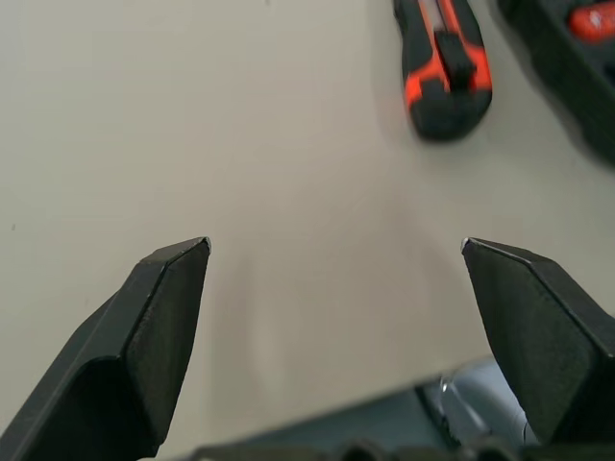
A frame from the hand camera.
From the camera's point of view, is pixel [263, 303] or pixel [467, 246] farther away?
pixel [263, 303]

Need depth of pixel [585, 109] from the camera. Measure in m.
0.155

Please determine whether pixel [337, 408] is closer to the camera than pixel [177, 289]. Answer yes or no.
No.

